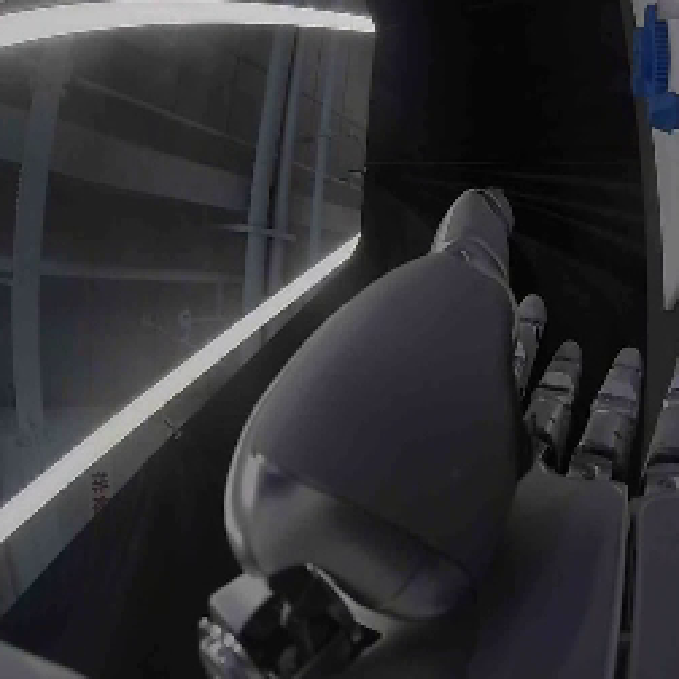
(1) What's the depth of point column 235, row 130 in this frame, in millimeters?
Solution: 2396 millimeters
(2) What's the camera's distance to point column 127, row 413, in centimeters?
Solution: 148.7 centimeters
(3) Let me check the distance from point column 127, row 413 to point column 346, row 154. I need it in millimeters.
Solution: 2130 millimeters
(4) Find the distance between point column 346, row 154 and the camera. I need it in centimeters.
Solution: 276.8 centimeters
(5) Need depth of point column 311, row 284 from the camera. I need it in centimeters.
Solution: 199.1 centimeters
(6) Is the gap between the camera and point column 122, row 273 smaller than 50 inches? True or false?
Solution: false
